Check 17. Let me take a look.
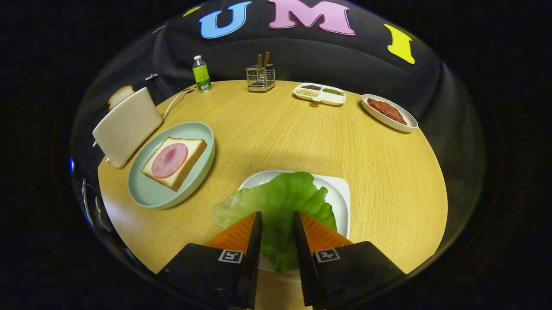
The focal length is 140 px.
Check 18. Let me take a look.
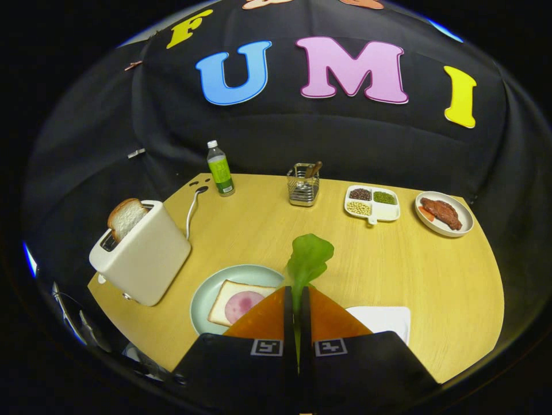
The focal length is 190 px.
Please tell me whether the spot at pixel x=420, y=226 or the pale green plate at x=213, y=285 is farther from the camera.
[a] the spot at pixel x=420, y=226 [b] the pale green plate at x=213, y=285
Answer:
a
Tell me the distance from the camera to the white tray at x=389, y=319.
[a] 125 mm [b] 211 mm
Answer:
b
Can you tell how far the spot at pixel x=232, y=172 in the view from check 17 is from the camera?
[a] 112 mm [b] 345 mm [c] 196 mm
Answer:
c
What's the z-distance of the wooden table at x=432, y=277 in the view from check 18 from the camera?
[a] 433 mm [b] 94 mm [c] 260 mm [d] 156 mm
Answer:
c
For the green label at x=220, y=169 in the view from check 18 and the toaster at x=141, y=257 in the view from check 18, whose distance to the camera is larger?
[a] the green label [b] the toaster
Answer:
a
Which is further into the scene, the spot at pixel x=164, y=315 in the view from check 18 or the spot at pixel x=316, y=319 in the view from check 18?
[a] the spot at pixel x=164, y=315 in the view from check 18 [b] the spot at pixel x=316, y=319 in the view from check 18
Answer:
a
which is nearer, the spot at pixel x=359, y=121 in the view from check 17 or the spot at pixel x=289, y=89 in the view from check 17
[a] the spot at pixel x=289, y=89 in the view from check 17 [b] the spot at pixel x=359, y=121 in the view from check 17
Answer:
b
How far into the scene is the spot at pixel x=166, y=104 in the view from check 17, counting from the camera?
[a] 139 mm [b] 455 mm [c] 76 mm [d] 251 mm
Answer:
b
